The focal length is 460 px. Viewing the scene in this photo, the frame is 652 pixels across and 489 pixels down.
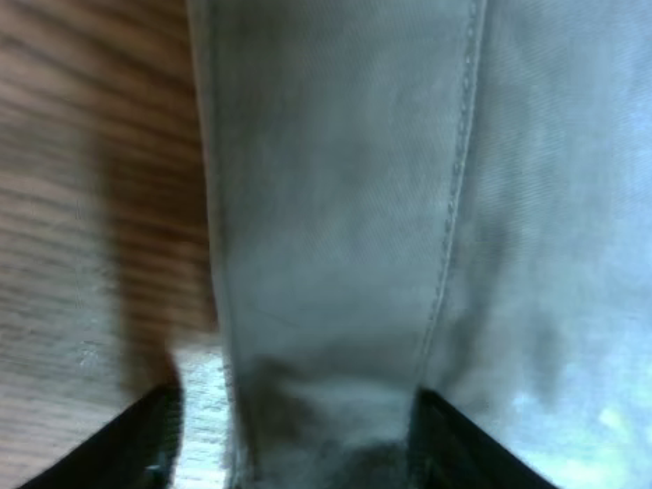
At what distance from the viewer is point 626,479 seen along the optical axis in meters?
0.129

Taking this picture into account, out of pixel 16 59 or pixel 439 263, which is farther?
pixel 439 263

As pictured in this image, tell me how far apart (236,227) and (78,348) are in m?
0.040

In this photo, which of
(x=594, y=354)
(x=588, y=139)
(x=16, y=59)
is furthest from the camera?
(x=594, y=354)

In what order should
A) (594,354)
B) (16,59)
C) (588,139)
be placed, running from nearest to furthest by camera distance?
(16,59) < (588,139) < (594,354)

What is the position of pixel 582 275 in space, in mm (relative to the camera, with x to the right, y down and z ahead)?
(55, 7, 100)

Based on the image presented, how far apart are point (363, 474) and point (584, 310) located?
0.064 m

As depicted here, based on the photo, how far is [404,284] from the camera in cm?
9.3

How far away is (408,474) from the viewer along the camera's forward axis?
11.4 cm

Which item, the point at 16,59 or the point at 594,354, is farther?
the point at 594,354

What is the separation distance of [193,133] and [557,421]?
11.0cm

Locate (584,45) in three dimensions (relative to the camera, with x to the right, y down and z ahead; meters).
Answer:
(0.044, -0.034, 0.079)

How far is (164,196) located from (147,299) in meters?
0.021

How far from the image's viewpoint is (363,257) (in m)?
0.089

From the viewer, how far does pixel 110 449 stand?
6.4 cm

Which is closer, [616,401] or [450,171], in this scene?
[450,171]

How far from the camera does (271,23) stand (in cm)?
7.0

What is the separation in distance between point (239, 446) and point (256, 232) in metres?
0.051

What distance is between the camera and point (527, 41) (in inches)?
3.05

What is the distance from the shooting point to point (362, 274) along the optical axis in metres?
0.091

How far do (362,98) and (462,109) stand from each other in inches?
0.72

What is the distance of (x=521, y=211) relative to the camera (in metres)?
0.091

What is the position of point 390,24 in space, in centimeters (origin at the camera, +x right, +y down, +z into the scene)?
(1.0, -3.5, 7.3)
